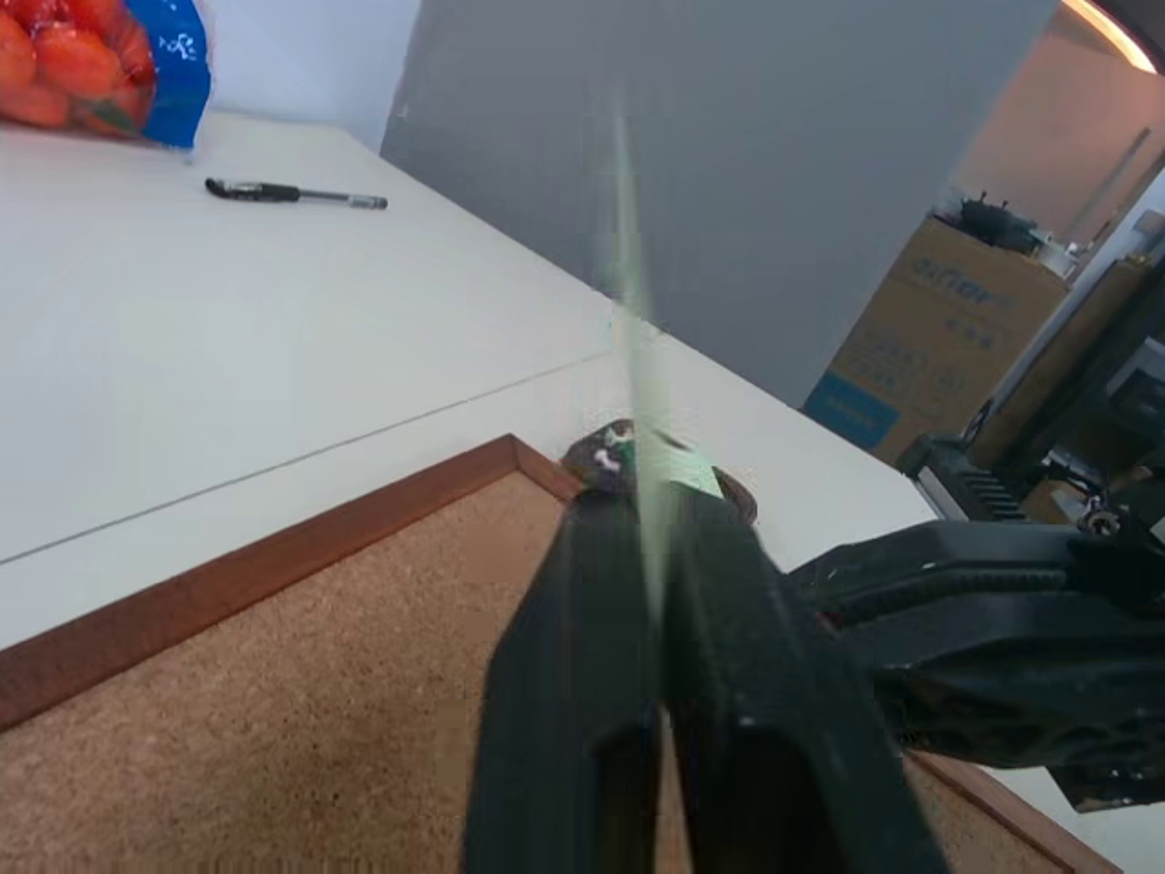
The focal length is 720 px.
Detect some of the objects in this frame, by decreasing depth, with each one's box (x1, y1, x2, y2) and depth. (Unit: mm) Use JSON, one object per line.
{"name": "black pen", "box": [206, 178, 388, 209], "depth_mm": 459}
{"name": "bag of red tomatoes", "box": [0, 0, 211, 149], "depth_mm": 411}
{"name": "cork board", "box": [0, 446, 1069, 872], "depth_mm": 170}

